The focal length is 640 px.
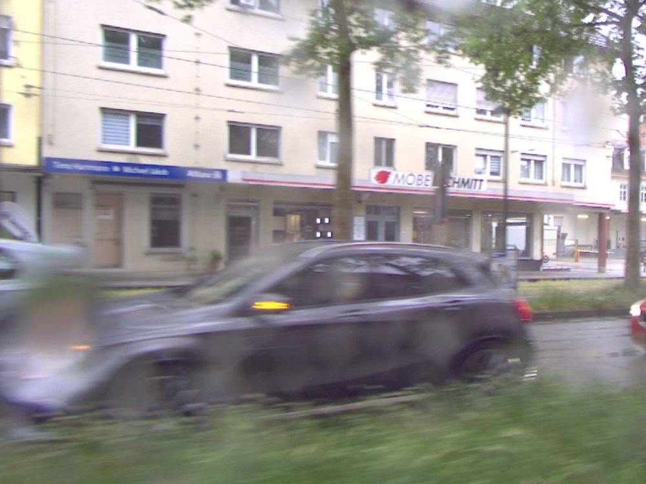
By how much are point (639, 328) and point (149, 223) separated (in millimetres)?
19600

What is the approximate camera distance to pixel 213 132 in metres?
24.8

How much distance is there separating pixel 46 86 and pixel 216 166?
598cm

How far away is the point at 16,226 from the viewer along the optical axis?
21802 mm

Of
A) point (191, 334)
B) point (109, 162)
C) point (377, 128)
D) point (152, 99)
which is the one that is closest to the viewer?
point (191, 334)

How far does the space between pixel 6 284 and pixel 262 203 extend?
18.7 meters

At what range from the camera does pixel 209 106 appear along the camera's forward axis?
24702 mm

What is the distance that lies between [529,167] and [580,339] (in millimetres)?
23296

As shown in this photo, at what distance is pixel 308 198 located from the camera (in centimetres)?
2642

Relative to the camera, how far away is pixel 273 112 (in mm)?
25727

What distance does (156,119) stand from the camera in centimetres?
2411

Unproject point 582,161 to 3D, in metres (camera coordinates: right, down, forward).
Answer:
(13.85, -4.13, 32.66)

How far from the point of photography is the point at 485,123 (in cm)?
2993

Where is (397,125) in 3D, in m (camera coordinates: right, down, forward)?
(3.32, -4.95, 28.00)

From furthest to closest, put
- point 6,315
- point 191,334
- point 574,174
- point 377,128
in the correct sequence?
point 574,174 > point 377,128 > point 6,315 > point 191,334

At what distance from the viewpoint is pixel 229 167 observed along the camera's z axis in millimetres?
23953

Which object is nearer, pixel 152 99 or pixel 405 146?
pixel 152 99

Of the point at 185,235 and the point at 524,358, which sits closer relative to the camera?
the point at 524,358

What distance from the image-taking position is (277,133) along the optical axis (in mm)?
25858

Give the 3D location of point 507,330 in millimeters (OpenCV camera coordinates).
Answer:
(1659, 766, 5565)

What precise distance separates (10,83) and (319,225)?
43.3 ft

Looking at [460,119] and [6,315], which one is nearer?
[6,315]

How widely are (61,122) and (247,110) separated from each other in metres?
6.52
